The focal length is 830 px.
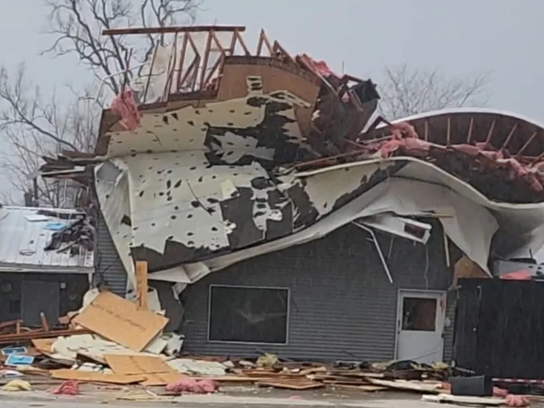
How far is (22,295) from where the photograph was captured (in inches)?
793

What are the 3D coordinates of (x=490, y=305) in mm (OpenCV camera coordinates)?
(4032, 1880, 15309)

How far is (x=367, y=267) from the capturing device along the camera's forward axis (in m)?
18.2

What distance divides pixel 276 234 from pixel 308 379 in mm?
3102

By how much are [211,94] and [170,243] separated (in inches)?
126

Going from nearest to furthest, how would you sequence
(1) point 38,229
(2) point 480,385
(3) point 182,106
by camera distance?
(2) point 480,385, (3) point 182,106, (1) point 38,229

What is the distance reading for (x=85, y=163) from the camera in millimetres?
19179

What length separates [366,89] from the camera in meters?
16.7

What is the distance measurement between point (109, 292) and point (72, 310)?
236cm

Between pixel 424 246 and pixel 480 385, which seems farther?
pixel 424 246

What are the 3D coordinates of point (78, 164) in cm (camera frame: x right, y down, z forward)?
(-450, -92, 1932)

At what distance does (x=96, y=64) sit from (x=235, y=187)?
981 inches

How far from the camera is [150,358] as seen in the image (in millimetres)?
15763

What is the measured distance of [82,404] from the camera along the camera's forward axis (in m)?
12.0

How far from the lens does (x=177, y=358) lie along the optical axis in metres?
16.6

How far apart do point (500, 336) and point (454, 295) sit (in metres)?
2.88

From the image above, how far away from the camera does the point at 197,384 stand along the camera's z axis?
1403 centimetres

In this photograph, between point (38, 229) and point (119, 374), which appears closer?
point (119, 374)

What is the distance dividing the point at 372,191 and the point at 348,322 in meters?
3.02

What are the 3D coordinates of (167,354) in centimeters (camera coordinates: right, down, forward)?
(-210, 304, 1675)

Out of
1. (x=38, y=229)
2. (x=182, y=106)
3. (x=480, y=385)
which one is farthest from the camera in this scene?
(x=38, y=229)

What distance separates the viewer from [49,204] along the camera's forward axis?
136 feet
